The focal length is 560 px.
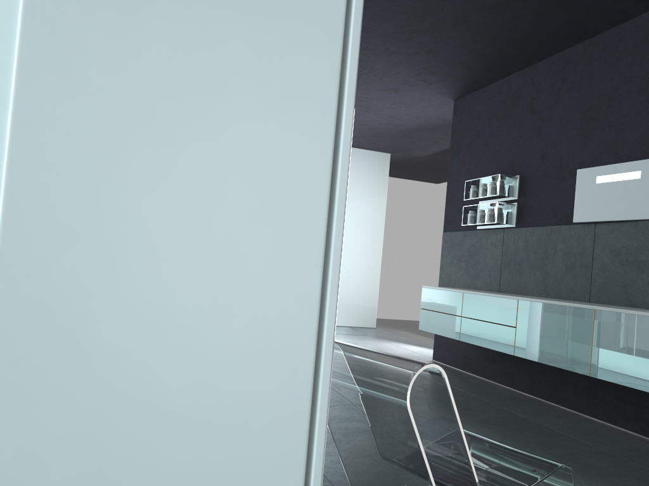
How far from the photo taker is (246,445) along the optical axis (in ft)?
2.27

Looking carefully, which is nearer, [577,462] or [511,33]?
[577,462]

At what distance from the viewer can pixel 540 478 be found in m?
2.63

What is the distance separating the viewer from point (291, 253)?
2.33 ft

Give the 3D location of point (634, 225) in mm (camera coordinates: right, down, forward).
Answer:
(2778, -266, 5032)

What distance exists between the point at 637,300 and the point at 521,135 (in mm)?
2553

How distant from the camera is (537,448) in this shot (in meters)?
4.17

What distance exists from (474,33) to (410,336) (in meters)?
6.55

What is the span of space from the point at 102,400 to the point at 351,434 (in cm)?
199

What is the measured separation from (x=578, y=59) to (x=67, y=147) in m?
6.35

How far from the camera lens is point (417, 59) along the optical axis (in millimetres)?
6746

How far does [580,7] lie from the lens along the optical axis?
16.9 ft

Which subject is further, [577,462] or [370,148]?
[370,148]

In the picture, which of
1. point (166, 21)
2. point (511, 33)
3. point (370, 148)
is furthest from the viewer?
point (370, 148)

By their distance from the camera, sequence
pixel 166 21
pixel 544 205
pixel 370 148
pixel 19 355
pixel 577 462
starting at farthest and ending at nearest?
pixel 370 148, pixel 544 205, pixel 577 462, pixel 166 21, pixel 19 355

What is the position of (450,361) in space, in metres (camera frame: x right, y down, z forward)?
(1.72, 1.45, 7.69)

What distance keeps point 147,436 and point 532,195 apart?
6359 mm

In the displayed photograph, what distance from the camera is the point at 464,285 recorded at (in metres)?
7.48

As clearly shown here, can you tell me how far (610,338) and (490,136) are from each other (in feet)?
12.1

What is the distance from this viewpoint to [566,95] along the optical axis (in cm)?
602

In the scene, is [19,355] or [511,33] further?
[511,33]

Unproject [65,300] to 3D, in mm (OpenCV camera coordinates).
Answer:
(-288, 50, 625)

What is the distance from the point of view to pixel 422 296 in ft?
23.2
